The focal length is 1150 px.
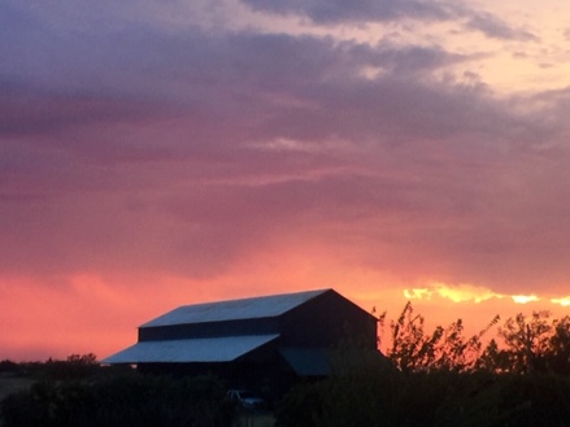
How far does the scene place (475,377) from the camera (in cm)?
2681

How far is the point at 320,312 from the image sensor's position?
75.0 metres

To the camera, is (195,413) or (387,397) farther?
(195,413)

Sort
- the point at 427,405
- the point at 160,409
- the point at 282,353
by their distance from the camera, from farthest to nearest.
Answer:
the point at 282,353 > the point at 160,409 > the point at 427,405

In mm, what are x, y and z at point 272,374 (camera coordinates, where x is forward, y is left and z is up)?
(72941, 816, -10169)

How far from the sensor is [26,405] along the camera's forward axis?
4618 cm

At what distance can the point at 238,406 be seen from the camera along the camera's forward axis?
166 ft

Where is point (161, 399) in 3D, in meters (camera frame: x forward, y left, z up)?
(48.81, 5.19, -7.83)

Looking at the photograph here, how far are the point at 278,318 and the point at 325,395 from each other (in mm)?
44420

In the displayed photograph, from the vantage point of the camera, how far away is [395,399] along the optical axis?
85.9 ft

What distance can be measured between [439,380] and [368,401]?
1704 mm

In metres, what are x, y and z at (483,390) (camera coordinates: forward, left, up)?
(27.72, -4.78, -4.26)

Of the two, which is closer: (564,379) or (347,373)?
(347,373)

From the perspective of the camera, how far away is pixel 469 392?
2669cm

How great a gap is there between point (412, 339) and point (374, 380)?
1.32 metres

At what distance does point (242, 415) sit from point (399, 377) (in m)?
31.6

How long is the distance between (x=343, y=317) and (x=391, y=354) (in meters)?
49.1

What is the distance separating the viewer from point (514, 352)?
7906 centimetres

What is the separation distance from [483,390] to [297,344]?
46468 mm

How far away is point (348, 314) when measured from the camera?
7607cm

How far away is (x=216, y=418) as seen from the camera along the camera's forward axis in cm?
4888

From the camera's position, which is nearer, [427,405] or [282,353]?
[427,405]

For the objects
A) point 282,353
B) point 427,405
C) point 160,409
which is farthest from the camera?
point 282,353
